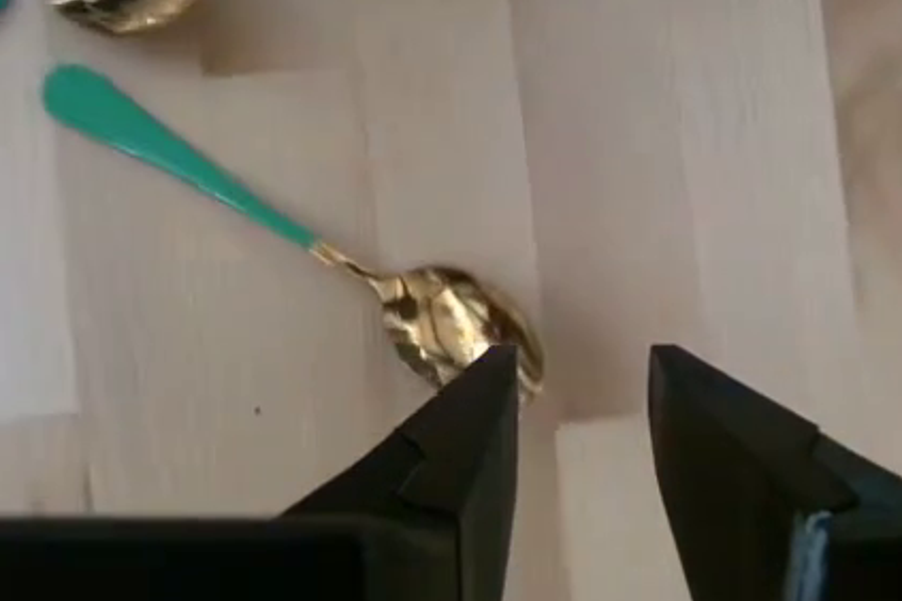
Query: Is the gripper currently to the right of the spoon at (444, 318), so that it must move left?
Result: Yes.
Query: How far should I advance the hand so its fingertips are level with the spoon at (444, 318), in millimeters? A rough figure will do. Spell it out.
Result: Eighty-one millimetres.
